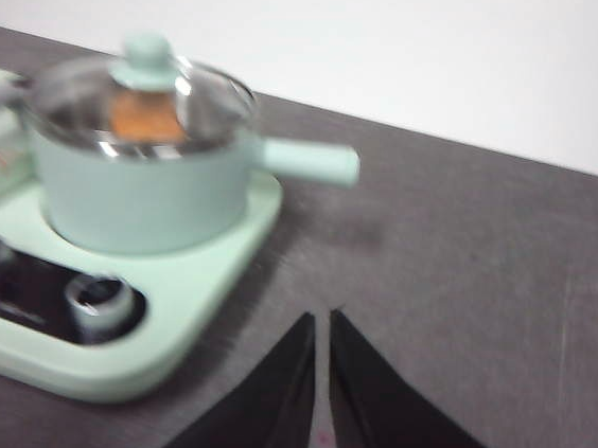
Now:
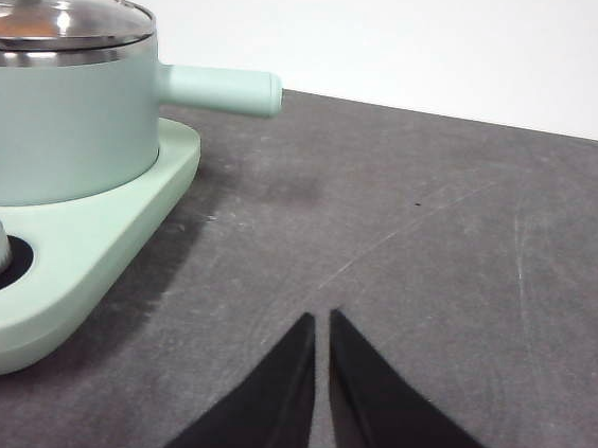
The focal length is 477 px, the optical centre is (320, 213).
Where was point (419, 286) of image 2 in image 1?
[464, 346]
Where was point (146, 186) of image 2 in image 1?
[234, 240]
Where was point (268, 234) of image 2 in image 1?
[332, 279]
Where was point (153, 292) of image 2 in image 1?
[233, 330]
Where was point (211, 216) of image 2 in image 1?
[284, 257]
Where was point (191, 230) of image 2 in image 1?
[266, 270]
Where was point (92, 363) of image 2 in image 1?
[185, 392]
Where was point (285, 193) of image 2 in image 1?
[350, 236]
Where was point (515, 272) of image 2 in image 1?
[559, 340]
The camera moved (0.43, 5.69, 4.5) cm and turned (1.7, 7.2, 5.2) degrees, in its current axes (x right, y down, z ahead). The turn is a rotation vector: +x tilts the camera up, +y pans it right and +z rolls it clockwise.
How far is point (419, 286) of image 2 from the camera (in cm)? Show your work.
In image 1: (464, 346)
Lens distortion: small
With the camera's turn undone = (464, 346) rotated by (-1.7, -7.2, -5.2) degrees = (413, 346)
Parallax in y = 346 − 286 = 60 px
Pixels from centre = 346 − 213 = 133 px
Depth = (focal length × move down − pixels from centre × move ahead) / parallax = (477 × 5.69 − 133 × 4.5) / 60 = (2714.13 − 598.5) / 60 = 2115.63 / 60 = 35.3 cm
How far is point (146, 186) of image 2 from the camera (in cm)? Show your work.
In image 1: (234, 240)
Lens distortion: small
With the camera's turn undone = (234, 240) rotated by (-1.7, -7.2, -5.2) degrees = (174, 266)
Parallax in y = 266 − 186 = 80 px
Pixels from centre = 266 − 213 = 53 px
Depth = (focal length × move down − pixels from centre × move ahead) / parallax = (477 × 5.69 − 53 × 4.5) / 80 = (2714.13 − 238.5) / 80 = 2475.63 / 80 = 30.9 cm
